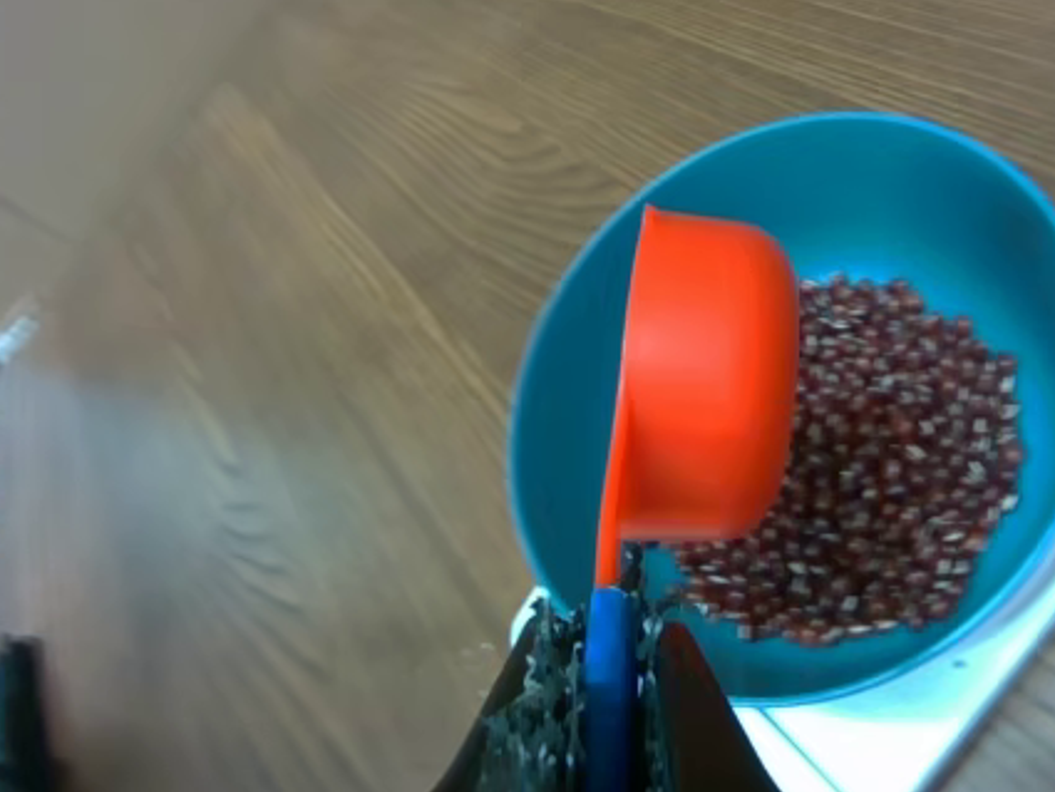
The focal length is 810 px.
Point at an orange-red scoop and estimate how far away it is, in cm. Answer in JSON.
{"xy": [703, 415], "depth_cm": 12.9}
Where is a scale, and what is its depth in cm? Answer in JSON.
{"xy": [857, 751], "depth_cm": 24.0}
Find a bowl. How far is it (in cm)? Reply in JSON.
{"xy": [879, 194], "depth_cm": 25.2}
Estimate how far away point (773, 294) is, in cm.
13.9
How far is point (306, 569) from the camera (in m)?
0.440
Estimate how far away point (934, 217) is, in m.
0.244
